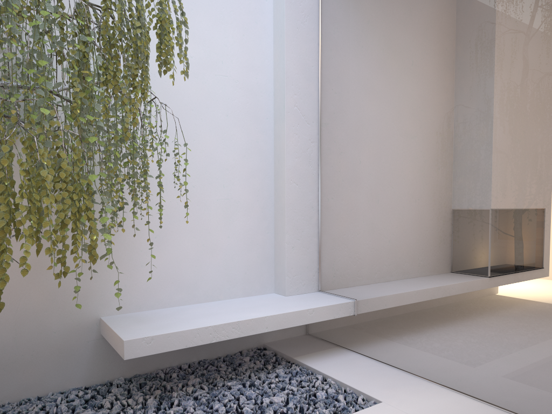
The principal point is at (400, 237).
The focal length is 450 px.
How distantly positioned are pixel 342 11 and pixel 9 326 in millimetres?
2848

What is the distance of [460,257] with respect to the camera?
8.31 feet

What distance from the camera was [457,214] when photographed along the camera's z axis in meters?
2.54

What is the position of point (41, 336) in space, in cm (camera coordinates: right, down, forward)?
(-209, 57, 263)

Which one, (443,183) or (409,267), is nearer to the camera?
(443,183)

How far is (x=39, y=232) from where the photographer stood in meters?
1.37

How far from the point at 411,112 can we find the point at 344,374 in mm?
1688

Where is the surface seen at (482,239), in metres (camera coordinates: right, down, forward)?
(0.42, 0.01, 2.42)

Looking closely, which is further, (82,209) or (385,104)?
(385,104)

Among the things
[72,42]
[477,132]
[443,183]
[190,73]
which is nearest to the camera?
[72,42]

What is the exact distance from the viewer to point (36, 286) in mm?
2603

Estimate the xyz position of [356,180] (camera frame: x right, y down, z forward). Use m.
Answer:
(-0.34, -0.40, 3.23)

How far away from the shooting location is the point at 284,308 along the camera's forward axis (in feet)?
9.97

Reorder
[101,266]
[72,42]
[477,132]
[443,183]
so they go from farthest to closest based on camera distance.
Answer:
1. [101,266]
2. [443,183]
3. [477,132]
4. [72,42]

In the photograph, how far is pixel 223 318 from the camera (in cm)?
276

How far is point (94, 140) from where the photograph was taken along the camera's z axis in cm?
162

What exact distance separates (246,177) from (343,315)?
1.28m

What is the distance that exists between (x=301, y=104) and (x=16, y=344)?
230 cm

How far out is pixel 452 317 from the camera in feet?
8.51

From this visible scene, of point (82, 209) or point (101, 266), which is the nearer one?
point (82, 209)

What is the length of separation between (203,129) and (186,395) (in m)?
1.77

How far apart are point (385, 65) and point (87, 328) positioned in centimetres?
246

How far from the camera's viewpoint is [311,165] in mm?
3546
